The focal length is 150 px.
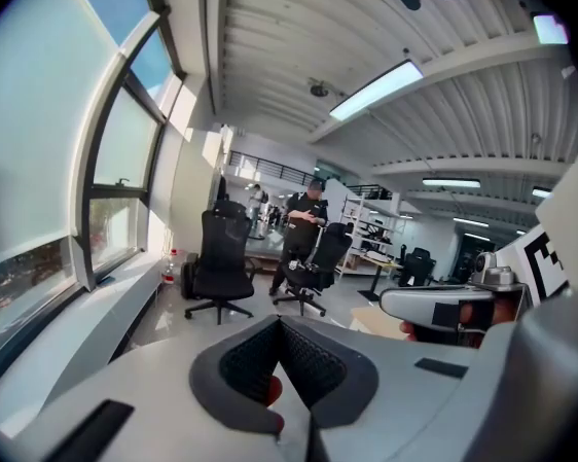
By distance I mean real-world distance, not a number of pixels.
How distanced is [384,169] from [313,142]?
170.2cm

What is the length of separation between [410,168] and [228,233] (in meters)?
3.360

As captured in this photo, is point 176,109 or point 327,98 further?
point 327,98

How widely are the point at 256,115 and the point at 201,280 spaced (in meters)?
2.824

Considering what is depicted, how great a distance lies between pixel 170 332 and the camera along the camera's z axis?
885 millimetres

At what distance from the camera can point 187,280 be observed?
4.431 ft

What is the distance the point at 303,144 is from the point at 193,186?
2249mm

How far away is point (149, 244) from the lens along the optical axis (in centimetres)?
134.0

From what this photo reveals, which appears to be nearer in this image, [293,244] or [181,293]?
[181,293]

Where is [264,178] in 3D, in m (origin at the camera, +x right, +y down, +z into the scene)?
(-0.881, -1.968, 5.616)

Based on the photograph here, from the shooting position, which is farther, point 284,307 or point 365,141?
point 365,141

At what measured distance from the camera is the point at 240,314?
1409mm

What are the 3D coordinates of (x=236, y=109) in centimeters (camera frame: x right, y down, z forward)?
(-88.7, -216.4, 227.7)

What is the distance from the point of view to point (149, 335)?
765 mm

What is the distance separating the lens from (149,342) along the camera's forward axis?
0.716m

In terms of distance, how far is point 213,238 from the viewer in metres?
1.371

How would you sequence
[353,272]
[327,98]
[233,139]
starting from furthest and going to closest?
1. [233,139]
2. [353,272]
3. [327,98]

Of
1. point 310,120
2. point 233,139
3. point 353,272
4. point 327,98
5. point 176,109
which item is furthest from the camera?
point 233,139

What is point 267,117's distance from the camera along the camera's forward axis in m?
2.463

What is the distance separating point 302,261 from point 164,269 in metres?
1.595

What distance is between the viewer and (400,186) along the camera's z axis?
3882mm

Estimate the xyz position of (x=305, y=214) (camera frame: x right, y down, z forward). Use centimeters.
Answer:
(20.5, -19.9, 186.7)

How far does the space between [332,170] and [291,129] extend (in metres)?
3.592
